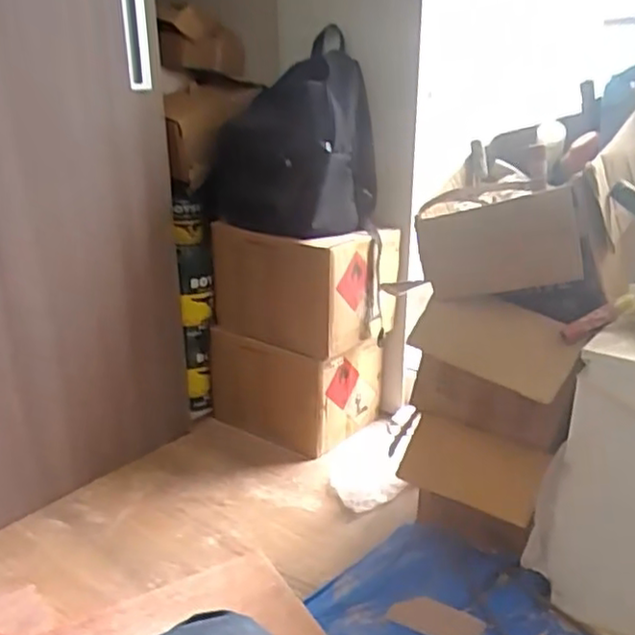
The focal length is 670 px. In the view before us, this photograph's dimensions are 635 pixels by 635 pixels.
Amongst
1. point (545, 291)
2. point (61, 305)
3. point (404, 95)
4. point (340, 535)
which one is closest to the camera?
point (545, 291)

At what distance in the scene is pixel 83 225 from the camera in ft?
4.792

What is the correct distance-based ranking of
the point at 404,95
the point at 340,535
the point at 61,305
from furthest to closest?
1. the point at 61,305
2. the point at 340,535
3. the point at 404,95

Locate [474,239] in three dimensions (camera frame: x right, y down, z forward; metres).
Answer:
(0.254, -0.125, 1.091)

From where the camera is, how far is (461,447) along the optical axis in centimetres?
118.3

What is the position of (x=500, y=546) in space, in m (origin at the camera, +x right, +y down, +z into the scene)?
(0.342, 0.426, 1.218)

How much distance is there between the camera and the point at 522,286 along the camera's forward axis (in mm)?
1052

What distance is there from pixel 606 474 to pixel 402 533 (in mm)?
450

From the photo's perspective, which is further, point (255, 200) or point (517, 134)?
point (255, 200)

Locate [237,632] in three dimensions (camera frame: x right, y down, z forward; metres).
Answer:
(-0.069, 0.272, 0.569)

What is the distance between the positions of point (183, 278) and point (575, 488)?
98.1cm

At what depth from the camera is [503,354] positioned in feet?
3.422

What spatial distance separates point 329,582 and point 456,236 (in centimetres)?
64.2

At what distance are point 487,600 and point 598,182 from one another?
0.698 meters

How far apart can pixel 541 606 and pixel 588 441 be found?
1.045ft

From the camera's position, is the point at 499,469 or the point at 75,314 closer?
the point at 499,469

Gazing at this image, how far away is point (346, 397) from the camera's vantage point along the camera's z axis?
5.165ft

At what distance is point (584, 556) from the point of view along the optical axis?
0.999m

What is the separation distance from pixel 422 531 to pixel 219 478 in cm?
47.9

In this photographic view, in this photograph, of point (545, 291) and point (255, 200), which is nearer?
point (545, 291)

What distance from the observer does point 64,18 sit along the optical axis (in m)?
1.360

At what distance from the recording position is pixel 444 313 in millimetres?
1106

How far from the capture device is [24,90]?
4.474 feet
